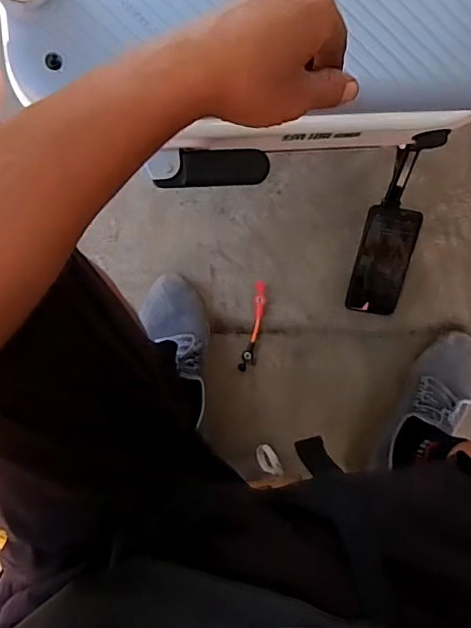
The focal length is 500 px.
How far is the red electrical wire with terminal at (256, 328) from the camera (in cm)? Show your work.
Opposite edges: (264, 282), (244, 372)
True size parallel to the image plane ≈ 14.7 cm
Size in pixels = √((264 - 244)² + (372 - 282)²) = 92 px
Distance = focal length × true size / size in pixels = 500 × 14.7 / 92 = 79.9 cm
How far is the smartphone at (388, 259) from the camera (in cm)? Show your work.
Opposite edges: (398, 207), (368, 313)
True size parallel to the image plane ≈ 17.1 cm
Size in pixels = √((398 - 368)² + (313 - 207)²) = 110 px
Distance = focal length × true size / size in pixels = 500 × 17.1 / 110 = 77.7 cm
